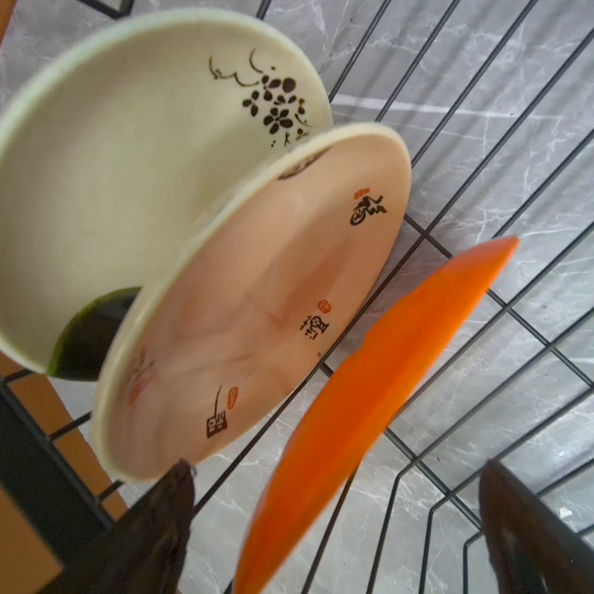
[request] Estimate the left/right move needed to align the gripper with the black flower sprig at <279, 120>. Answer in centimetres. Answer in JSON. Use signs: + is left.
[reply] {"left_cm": 2.1}
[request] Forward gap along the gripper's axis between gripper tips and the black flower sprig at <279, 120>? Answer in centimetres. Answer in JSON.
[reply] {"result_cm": 8.5}
